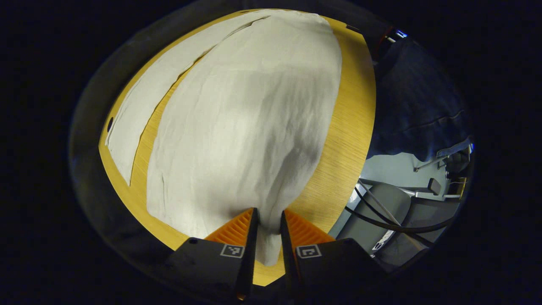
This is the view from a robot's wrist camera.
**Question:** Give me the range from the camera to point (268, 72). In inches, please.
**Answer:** 5.6 inches.

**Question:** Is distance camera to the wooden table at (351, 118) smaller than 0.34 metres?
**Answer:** Yes.

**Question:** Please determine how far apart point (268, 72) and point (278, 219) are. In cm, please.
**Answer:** 19.5 centimetres.

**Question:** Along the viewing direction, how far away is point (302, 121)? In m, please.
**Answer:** 0.133 metres.

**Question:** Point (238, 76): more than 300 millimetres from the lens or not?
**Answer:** No.

